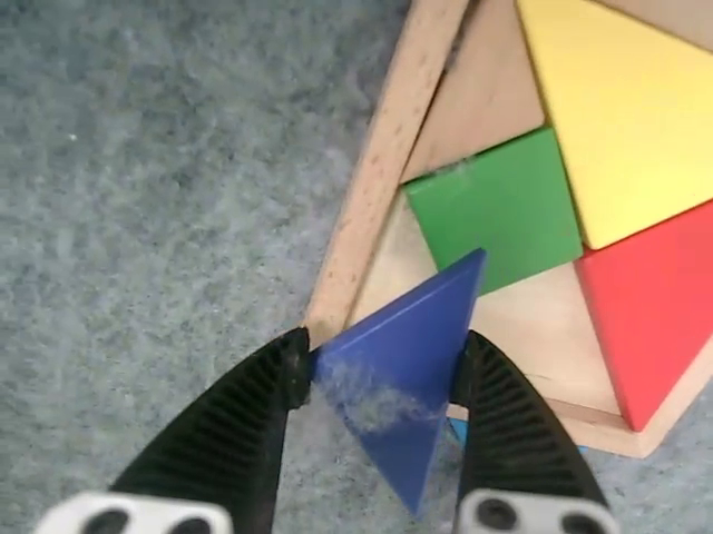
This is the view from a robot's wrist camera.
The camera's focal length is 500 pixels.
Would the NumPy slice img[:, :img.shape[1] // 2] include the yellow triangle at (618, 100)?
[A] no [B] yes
A
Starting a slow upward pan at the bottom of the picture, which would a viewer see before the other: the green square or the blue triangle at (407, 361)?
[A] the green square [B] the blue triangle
B
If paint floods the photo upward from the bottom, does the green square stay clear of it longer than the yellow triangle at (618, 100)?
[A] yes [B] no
B
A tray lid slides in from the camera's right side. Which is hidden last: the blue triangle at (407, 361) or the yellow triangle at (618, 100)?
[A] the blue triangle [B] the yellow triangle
A
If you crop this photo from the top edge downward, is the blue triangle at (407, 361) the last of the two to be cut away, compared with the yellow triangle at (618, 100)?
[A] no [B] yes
B
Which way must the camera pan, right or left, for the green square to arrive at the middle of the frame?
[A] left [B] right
B
